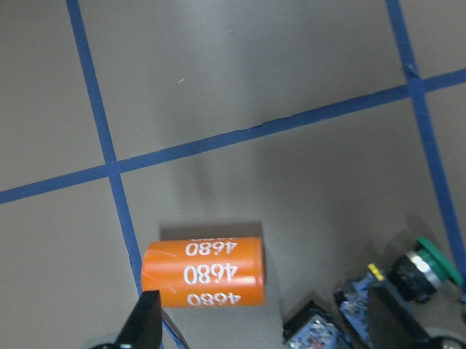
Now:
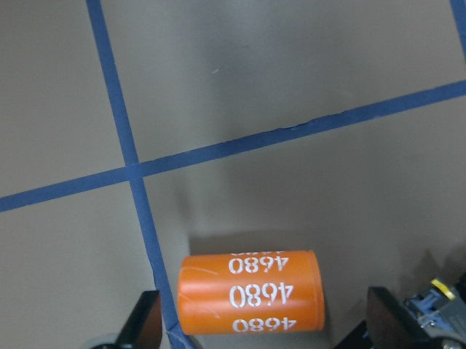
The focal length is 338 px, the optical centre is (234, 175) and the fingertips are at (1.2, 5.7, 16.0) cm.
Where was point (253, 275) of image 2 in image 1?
[205, 257]
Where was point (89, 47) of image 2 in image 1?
[73, 59]
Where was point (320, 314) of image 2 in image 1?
[261, 290]
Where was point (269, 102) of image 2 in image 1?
[227, 107]
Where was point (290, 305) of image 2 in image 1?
[234, 282]
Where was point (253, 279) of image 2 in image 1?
[204, 260]
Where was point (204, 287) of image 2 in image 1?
[163, 267]
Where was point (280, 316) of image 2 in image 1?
[226, 292]
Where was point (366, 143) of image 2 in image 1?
[314, 143]
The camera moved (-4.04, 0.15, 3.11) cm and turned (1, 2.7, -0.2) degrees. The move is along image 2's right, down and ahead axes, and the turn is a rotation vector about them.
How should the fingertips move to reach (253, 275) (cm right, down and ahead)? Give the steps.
Match in image 1: (205, 257)
Lens distortion: small
With the camera's turn undone = (205, 257) rotated by (-1, -2.7, 0.2) degrees = (188, 264)
Shift in x = 188 - 253 = -65 px
Pixels from centre = 188 - 234 = -46 px
Depth = (focal length * move right - pixels from centre * move ahead) / shift = (338 * (-4.04) - (-46) * 3.11) / (-65) = (-1365.52 - (-143.06)) / (-65) = -1222.46 / (-65) = 18.8 cm
Right of the camera = (x - centre x) * depth / focal length = (253 - 234) * 18.8 / 338 = 1.1 cm
Down from the camera = (y - centre y) * depth / focal length = (275 - 175) * 18.8 / 338 = 5.6 cm
Offset = (right, down, depth) - fingertips = (1.1, 5.6, 18.8) - (1.2, 5.7, 16.0) = (-0.1, -0.1, 2.8) cm
Between the fingers? no
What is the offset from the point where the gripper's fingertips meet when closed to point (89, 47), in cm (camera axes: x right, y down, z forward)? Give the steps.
Match in image 1: (73, 59)
Lens distortion: small
With the camera's turn undone = (73, 59) rotated by (-1, -2.7, 0.2) degrees = (54, 62)
Shift in x = 54 - 89 = -35 px
Pixels from centre = 54 - 234 = -180 px
Depth = (focal length * move right - pixels from centre * move ahead) / shift = (338 * (-4.04) - (-180) * 3.11) / (-35) = (-1365.52 - (-559.8)) / (-35) = -805.72 / (-35) = 23.0 cm
Right of the camera = (x - centre x) * depth / focal length = (89 - 234) * 23.0 / 338 = -9.9 cm
Down from the camera = (y - centre y) * depth / focal length = (47 - 175) * 23.0 / 338 = -8.7 cm
Offset = (right, down, depth) - fingertips = (-9.9, -8.7, 23.0) - (1.2, 5.7, 16.0) = (-11.1, -14.4, 7.0) cm
Between the fingers? no
